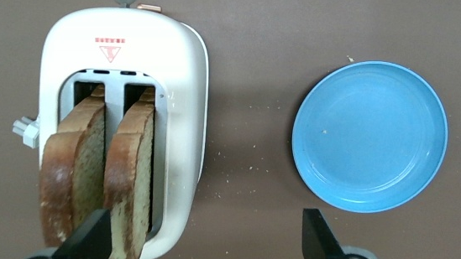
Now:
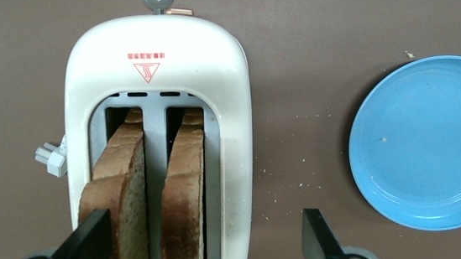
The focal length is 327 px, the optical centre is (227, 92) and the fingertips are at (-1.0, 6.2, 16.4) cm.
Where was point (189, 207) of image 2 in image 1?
[129, 155]
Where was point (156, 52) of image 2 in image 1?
[118, 38]
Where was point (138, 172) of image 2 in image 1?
[96, 134]
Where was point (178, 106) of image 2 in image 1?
[135, 83]
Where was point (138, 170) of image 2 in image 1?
[97, 133]
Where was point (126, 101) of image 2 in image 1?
[92, 76]
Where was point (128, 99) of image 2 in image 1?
[93, 75]
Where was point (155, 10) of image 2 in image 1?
[122, 4]
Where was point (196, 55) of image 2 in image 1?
[152, 43]
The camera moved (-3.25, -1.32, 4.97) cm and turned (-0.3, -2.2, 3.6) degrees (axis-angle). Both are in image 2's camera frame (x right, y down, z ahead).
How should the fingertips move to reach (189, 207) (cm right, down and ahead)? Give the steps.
Match in image 1: (129, 155)
Lens distortion: small
With the camera's turn undone = (129, 155) rotated by (0.3, 2.2, -3.6) degrees = (147, 158)
Parallax in y = 158 - 207 = -49 px
Pixels from centre = 158 - 92 = 66 px
Depth = (focal length * move down - pixels from centre * move ahead) / parallax = (327 * (-1.32) - 66 * 4.97) / (-49) = (-431.64 - 328.02) / (-49) = -759.66 / (-49) = 15.5 cm
Right of the camera = (x - centre x) * depth / focal length = (189 - 227) * 15.5 / 327 = -1.8 cm
Down from the camera = (y - centre y) * depth / focal length = (207 - 92) * 15.5 / 327 = 5.5 cm
Offset = (right, down, depth) - fingertips = (-1.8, 5.5, 15.5) - (-1.0, 6.2, 16.4) = (-0.8, -0.7, -0.9) cm
Between the fingers? yes
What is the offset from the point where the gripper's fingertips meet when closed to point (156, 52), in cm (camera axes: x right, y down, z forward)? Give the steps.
Match in image 1: (118, 38)
Lens distortion: small
With the camera's turn undone = (118, 38) rotated by (0.3, 2.2, -3.6) degrees = (129, 43)
Parallax in x = 129 - 156 = -27 px
Pixels from centre = 129 - 227 = -98 px
Depth = (focal length * move right - pixels from centre * move ahead) / parallax = (327 * (-3.25) - (-98) * 4.97) / (-27) = (-1062.75 - (-487.06)) / (-27) = -575.69 / (-27) = 21.3 cm
Right of the camera = (x - centre x) * depth / focal length = (156 - 227) * 21.3 / 327 = -4.6 cm
Down from the camera = (y - centre y) * depth / focal length = (52 - 92) * 21.3 / 327 = -2.6 cm
Offset = (right, down, depth) - fingertips = (-4.6, -2.6, 21.3) - (-1.0, 6.2, 16.4) = (-3.6, -8.8, 4.9) cm
Between the fingers? no
